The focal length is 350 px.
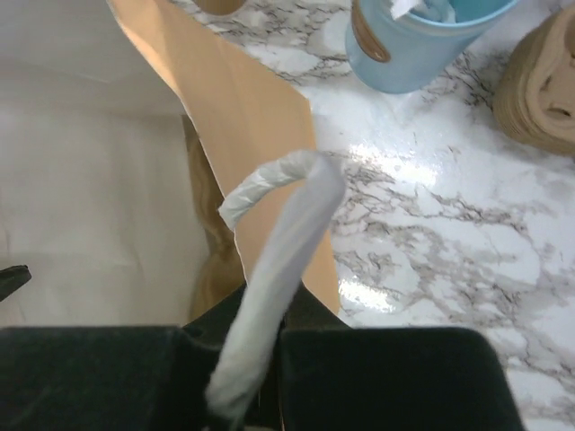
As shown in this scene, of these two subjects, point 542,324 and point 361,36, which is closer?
point 361,36

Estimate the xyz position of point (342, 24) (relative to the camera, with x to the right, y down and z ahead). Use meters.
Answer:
(0.054, -0.195, 0.354)

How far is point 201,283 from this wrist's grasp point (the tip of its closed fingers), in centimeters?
16.5

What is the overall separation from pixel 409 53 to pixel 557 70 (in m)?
0.144

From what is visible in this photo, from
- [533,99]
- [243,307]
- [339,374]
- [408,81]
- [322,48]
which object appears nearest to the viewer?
[339,374]

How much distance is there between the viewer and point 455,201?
363 millimetres

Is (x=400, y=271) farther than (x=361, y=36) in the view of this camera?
Yes

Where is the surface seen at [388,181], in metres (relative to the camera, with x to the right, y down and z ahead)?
(0.103, -0.037, 0.366)

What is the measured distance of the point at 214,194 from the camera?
0.989 ft

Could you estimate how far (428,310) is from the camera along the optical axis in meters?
0.376

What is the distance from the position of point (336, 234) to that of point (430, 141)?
0.446ft

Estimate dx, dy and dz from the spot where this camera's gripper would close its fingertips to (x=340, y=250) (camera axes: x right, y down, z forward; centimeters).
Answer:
(6.1, 1.6, 22.9)

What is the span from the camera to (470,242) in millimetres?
366

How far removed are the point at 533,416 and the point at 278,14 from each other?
0.506 m

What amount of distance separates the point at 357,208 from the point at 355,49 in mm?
153

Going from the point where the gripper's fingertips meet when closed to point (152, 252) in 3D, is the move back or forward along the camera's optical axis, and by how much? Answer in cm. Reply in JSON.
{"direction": "forward", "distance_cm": 12.3}

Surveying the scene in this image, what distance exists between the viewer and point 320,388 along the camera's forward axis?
0.097 feet

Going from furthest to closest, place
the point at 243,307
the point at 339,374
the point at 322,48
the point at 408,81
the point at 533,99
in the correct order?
the point at 322,48
the point at 408,81
the point at 533,99
the point at 243,307
the point at 339,374

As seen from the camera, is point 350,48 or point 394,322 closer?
point 350,48

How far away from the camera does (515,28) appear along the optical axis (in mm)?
341

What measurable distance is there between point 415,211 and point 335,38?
19.6 centimetres

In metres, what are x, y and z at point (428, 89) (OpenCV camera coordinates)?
(0.140, -0.129, 0.354)

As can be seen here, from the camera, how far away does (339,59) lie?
358mm

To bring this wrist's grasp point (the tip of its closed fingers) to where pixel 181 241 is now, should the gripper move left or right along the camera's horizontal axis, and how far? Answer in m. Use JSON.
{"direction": "left", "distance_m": 0.083}

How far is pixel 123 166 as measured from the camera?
0.867 ft

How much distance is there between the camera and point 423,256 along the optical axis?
37.1cm
